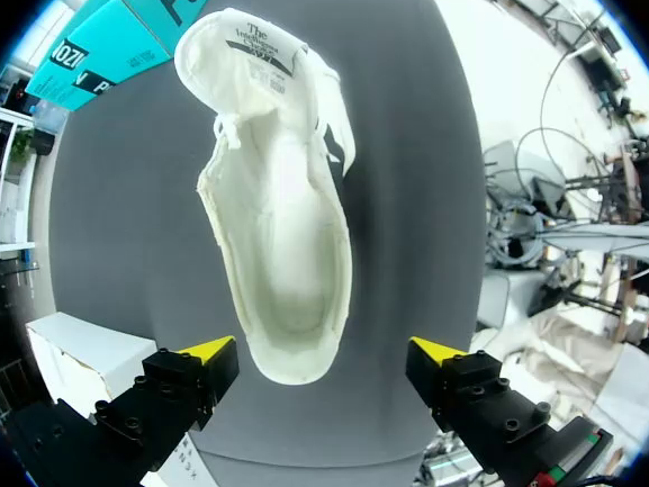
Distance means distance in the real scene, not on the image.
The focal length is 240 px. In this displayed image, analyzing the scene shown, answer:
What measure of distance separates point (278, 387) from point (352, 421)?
0.344 feet

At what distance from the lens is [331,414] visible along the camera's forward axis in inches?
9.05

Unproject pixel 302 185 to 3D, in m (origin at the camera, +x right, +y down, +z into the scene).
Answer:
(-0.020, -0.051, 0.202)

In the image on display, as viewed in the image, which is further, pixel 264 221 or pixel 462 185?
pixel 462 185

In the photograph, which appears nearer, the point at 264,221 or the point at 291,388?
the point at 264,221

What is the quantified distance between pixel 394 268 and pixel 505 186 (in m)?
0.89

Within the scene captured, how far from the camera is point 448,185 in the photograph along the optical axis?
0.22 m

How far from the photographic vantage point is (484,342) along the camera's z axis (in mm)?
1023

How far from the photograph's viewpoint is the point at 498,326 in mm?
713

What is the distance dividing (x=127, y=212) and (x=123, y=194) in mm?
26

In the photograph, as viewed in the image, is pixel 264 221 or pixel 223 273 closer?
pixel 264 221

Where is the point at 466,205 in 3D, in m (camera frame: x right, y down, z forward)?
(0.156, -0.043, 0.226)

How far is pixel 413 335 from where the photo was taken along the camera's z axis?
0.751 ft

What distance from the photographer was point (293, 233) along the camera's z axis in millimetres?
205

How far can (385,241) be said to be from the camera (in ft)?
0.73

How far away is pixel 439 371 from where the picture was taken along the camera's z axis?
7.1 cm

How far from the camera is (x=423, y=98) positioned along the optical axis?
0.22 meters

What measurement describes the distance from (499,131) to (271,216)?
4.620ft

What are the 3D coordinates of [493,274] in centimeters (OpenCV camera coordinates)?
(69.2, 12.2, 78.9)

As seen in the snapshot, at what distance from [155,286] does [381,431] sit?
335mm

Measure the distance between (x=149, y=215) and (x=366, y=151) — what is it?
246mm
